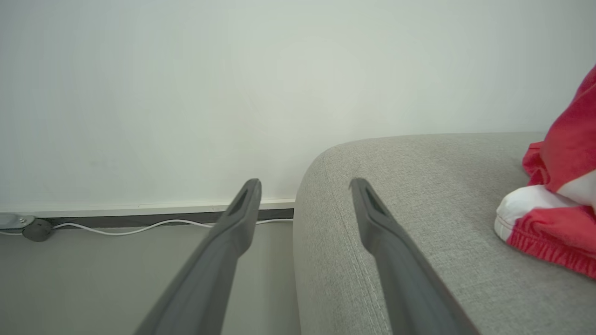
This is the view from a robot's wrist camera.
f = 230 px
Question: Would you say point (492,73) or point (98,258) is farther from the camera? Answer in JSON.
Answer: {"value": "point (98,258)"}

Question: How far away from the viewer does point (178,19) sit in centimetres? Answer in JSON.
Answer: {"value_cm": 37.3}

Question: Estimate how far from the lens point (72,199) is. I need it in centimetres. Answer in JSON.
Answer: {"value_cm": 56.7}

